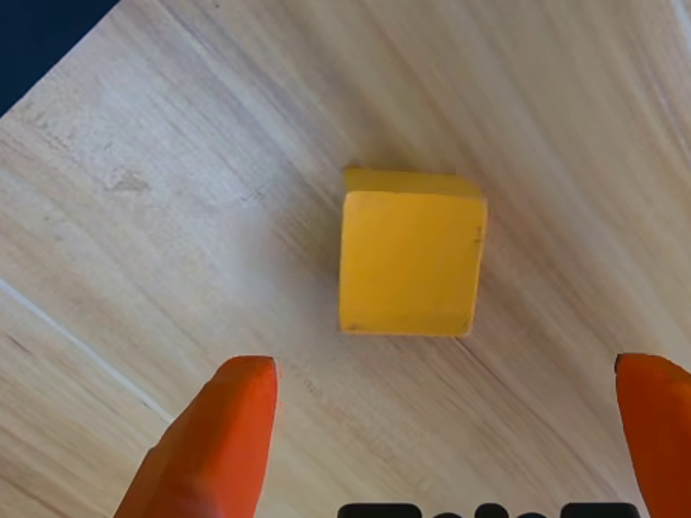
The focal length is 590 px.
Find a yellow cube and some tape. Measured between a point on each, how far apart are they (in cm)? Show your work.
Yellow cube: at (411, 253), depth ~ 15.9 cm
Tape: at (33, 30), depth ~ 15.8 cm
Difference in the image plane ~ 11.9 cm
Depth difference = 15.9 - 15.8 = 0.1 cm
Distance = sqrt(difference in the image plane**2 + depth difference**2) = sqrt(11.9**2 + 0.1**2) = 11.9 cm
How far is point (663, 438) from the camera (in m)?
0.124
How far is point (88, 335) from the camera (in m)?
0.195
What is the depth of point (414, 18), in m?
0.171
